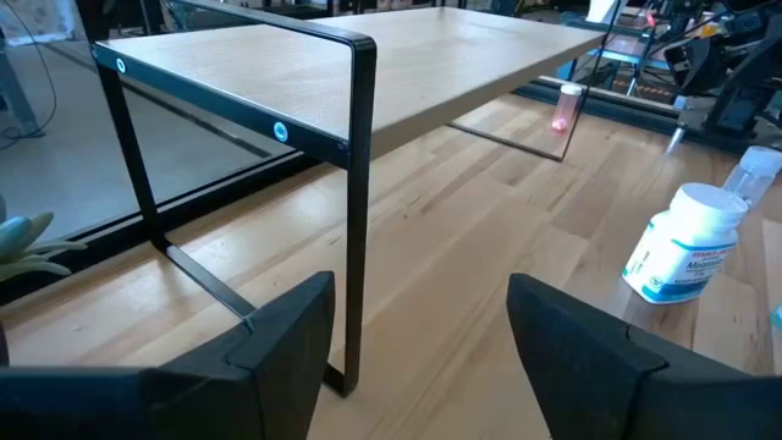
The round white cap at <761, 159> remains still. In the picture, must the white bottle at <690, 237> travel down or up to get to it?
up
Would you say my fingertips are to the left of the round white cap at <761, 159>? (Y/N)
Y
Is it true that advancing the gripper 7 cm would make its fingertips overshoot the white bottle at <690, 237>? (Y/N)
N
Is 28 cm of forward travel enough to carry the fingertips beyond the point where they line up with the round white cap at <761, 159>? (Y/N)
Y
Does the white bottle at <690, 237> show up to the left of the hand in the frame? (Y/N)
N
